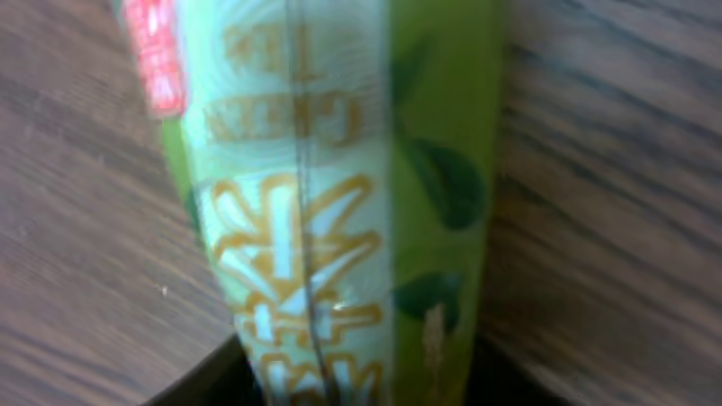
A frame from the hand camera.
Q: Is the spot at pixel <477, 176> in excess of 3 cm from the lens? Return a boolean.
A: True
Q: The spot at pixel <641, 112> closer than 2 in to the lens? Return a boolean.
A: False
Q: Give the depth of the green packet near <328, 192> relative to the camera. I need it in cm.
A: The camera is 5.4 cm from the green packet near <328, 192>.
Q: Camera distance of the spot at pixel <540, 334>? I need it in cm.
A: Depth: 9.1 cm.
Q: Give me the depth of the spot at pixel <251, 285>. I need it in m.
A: Its depth is about 0.061 m.
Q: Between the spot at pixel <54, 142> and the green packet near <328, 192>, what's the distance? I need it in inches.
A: Roughly 4.4 in.
